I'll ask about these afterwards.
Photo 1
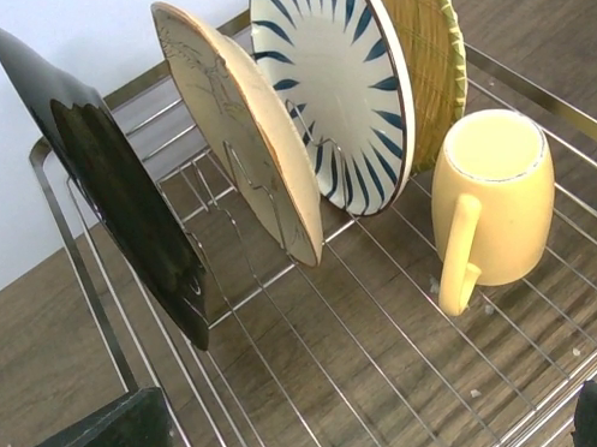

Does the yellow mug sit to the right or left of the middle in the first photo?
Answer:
Right
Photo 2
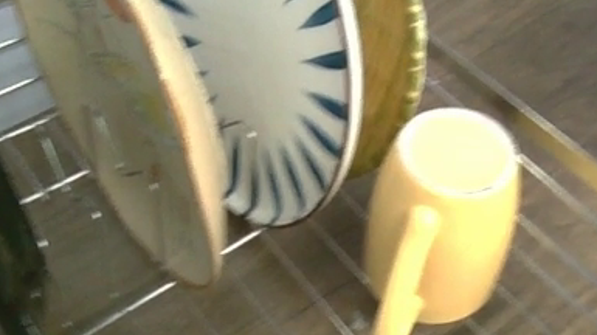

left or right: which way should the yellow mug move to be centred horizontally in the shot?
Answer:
Left
